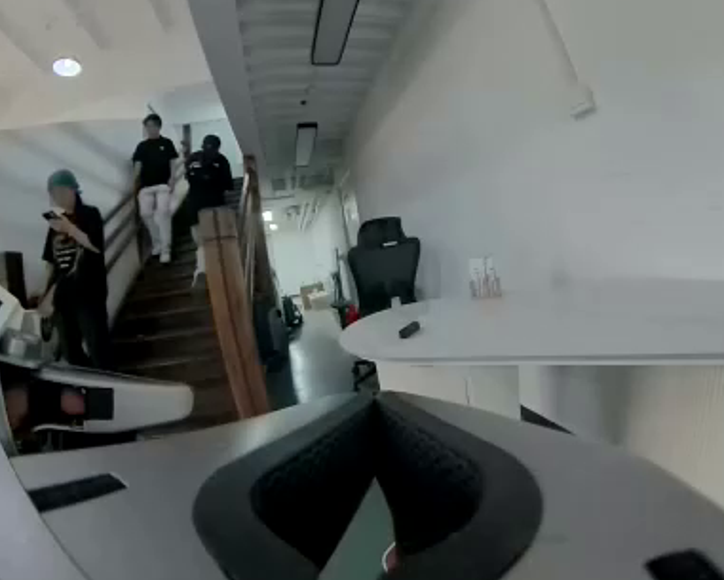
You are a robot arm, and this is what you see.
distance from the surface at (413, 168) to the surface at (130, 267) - 3.3m
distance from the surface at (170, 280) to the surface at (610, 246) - 3.5m
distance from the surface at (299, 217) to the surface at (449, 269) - 3.0m
